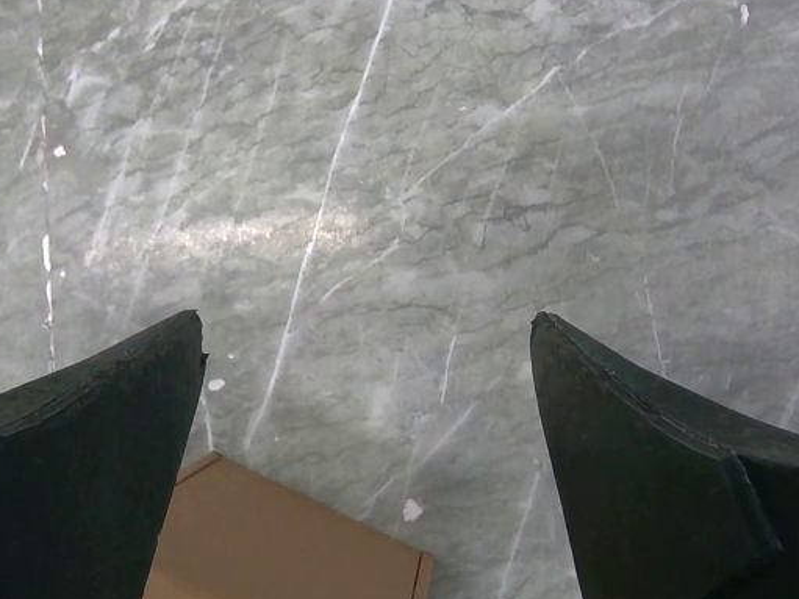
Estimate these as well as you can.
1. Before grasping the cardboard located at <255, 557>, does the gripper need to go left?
yep
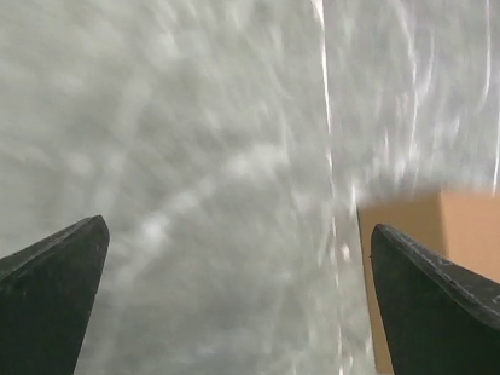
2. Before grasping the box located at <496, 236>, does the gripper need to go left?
nope
